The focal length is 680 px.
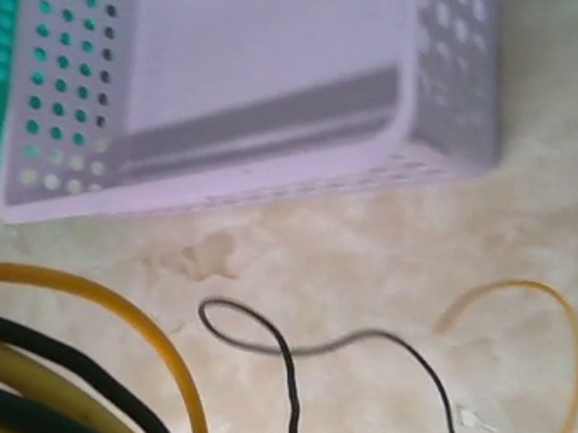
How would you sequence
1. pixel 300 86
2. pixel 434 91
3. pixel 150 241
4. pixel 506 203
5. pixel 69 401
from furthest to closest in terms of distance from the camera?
pixel 150 241 → pixel 300 86 → pixel 506 203 → pixel 434 91 → pixel 69 401

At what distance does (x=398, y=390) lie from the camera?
283mm

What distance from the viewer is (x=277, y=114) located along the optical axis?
1.148ft

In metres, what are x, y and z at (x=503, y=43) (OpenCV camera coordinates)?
(0.083, -0.067, 0.281)

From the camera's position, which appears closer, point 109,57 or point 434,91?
point 434,91

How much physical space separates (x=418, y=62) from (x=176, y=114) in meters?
0.217

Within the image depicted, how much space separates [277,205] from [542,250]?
0.424 feet

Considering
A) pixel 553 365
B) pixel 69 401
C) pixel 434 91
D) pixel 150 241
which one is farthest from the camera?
pixel 150 241

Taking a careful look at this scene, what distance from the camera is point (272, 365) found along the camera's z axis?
325 mm

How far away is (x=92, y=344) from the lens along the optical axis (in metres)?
0.418

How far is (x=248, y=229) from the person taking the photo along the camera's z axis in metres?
0.350

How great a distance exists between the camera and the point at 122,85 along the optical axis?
426 millimetres

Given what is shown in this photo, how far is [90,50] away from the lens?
41.0cm

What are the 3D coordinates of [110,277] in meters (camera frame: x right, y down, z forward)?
(-0.112, 0.038, 0.417)

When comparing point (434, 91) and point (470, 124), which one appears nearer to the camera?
point (434, 91)

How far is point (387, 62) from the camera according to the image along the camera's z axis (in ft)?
1.026

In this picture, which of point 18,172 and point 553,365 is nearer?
point 553,365

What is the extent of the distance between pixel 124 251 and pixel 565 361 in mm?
259

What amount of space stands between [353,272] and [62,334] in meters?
0.233

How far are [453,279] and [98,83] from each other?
24.9cm

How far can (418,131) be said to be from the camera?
21.3 cm

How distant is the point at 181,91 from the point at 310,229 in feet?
0.432

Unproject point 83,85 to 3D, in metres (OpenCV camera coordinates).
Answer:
(-0.125, -0.080, 0.403)
